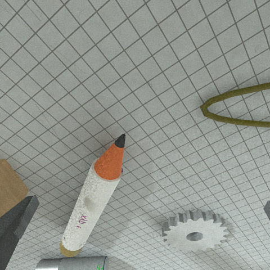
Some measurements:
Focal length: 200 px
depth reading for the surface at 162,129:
10.7cm.
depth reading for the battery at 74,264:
18.9cm.
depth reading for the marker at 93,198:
11.6cm.
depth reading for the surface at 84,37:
8.3cm.
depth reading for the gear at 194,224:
14.6cm.
